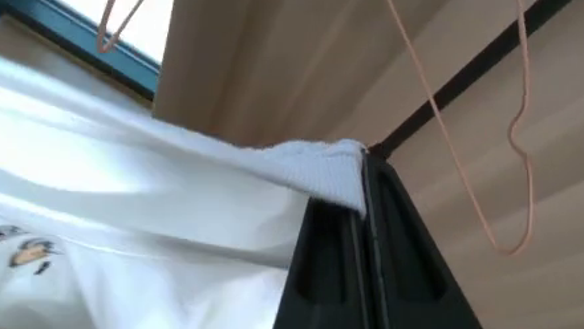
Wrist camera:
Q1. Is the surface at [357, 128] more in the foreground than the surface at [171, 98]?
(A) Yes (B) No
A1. A

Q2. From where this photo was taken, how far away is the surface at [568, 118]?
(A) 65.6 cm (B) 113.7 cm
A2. A

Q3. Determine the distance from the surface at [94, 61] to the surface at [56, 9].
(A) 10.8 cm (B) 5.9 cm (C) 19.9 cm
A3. C

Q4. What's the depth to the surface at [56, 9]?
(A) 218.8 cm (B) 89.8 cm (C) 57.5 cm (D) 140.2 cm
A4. D

